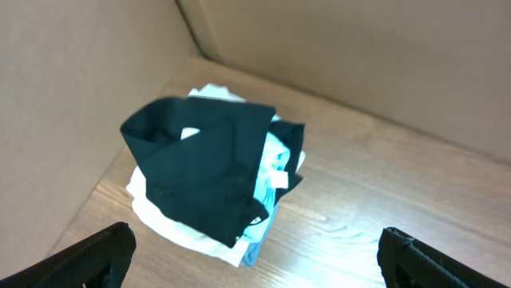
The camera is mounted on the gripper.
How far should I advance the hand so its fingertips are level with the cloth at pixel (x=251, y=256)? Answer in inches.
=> 10.0
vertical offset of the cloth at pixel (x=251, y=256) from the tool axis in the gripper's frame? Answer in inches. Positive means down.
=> 12.1
